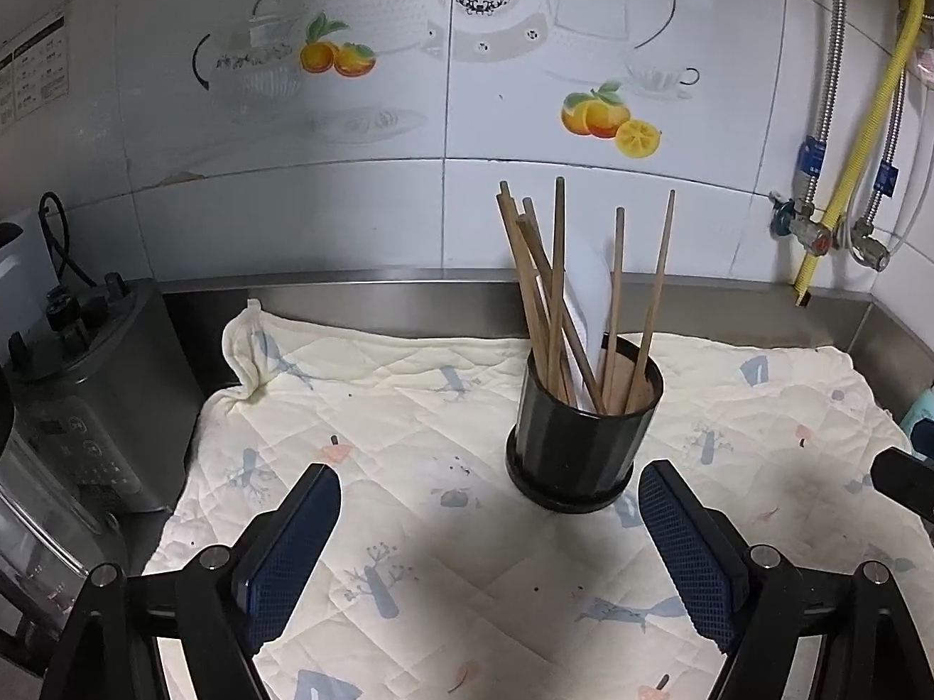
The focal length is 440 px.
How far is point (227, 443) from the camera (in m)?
0.366
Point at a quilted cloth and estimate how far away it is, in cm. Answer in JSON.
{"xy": [468, 627], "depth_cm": 26.2}
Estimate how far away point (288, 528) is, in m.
0.081
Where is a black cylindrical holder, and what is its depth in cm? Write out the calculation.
Position in the image: (566, 456)
Endpoints: (519, 413), (639, 443)
Span in pixels = √((639 − 519)² + (443 − 413)²) = 124 px
Physical span ≈ 9.6 cm
Distance from the camera = focal length × physical span / span in pixels = 440 × 9.6 / 124 = 34.1 cm
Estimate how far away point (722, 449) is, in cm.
40.5
